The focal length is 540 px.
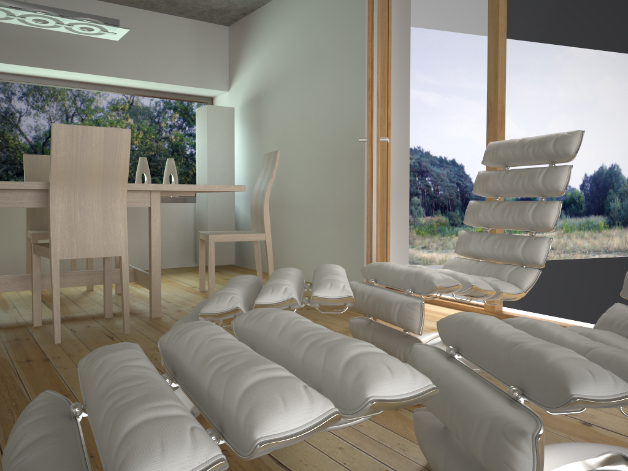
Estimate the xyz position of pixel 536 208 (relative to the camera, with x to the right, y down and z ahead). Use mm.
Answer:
(943, -44, 2300)

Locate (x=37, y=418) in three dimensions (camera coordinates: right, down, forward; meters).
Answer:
(-0.47, 0.34, 0.92)

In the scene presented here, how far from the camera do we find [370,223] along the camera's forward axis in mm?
2998

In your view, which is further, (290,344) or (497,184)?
(497,184)

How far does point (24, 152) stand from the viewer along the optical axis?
16.2 ft

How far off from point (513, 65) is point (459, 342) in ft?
7.23

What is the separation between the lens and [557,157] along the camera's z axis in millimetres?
2357

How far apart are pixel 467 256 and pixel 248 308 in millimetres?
1373

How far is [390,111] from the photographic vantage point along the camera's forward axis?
153 inches

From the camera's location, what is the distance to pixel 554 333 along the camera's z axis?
1.24 metres

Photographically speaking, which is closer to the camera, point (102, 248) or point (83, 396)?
point (83, 396)

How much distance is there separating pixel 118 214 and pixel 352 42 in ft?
7.06

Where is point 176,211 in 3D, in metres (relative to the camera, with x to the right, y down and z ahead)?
(-1.34, -0.07, 5.33)

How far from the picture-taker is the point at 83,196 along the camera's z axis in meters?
2.62

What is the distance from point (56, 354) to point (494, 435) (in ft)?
6.65

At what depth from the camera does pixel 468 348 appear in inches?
48.4

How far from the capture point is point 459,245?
2659mm

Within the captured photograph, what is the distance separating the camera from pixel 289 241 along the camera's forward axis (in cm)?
468

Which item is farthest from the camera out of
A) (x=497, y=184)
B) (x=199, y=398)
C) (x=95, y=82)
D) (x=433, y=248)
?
(x=433, y=248)

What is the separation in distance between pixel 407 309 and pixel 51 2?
430cm

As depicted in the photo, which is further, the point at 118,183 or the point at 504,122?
the point at 504,122

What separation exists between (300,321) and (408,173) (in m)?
3.15

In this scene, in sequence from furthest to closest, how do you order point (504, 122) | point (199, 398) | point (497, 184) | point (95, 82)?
1. point (95, 82)
2. point (504, 122)
3. point (497, 184)
4. point (199, 398)
